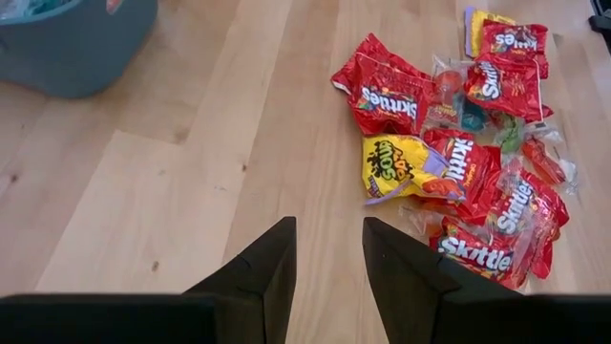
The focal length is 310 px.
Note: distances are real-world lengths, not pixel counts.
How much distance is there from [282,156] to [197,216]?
0.074 meters

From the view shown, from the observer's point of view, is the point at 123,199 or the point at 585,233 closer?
the point at 123,199

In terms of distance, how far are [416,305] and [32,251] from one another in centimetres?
20.8

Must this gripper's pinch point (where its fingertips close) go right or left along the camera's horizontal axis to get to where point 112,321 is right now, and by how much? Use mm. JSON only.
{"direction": "left", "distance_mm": 33}

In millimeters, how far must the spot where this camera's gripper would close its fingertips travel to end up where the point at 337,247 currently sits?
111

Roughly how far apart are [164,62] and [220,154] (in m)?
0.091

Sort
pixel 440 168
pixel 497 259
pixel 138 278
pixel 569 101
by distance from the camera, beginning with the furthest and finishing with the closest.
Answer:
pixel 569 101, pixel 440 168, pixel 497 259, pixel 138 278

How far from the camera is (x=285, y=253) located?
0.259 feet

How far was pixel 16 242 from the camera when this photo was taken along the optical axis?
6.81 inches

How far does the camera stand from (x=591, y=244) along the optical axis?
0.271 metres

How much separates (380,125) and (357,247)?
0.321 feet

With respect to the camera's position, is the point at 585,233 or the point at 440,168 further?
the point at 585,233

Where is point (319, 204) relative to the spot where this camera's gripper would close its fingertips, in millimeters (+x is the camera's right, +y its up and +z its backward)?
(-2, -2, -116)

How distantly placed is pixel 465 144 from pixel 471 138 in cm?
1.5

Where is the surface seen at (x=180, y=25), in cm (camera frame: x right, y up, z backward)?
(-10.8, 12.7, -26.1)

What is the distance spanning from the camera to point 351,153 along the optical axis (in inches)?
9.83

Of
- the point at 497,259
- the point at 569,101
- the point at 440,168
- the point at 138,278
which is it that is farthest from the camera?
the point at 569,101

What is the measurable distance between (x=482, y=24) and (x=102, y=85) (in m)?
0.384

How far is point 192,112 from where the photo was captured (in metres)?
0.231

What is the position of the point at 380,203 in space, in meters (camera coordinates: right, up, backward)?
(0.055, -0.021, -0.237)

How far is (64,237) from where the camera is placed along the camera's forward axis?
0.179 m

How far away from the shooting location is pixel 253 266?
0.069 m

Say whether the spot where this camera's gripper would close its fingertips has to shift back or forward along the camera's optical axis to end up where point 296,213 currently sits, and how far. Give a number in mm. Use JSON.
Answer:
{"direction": "forward", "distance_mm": 109}

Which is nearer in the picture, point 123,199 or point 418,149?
point 123,199

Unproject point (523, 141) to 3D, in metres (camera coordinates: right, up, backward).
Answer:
(0.204, 0.031, -0.290)

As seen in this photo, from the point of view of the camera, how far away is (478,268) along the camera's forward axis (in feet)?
0.678

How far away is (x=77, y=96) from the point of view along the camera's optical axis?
209 millimetres
